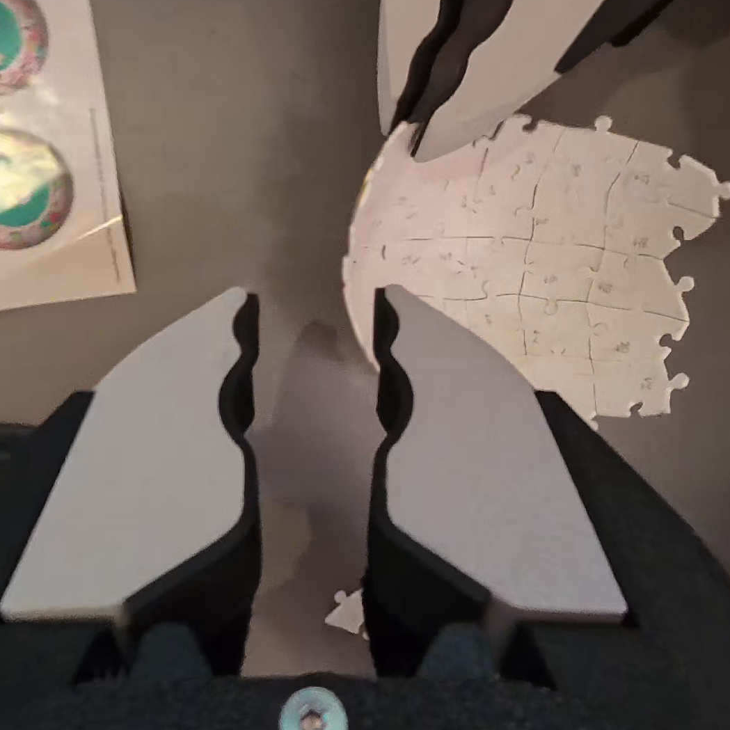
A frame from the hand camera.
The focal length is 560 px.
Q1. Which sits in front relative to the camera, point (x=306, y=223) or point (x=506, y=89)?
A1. point (x=506, y=89)

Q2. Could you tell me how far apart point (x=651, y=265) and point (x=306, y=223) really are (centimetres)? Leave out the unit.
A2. 13.6

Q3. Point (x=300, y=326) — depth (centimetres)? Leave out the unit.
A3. 24.3

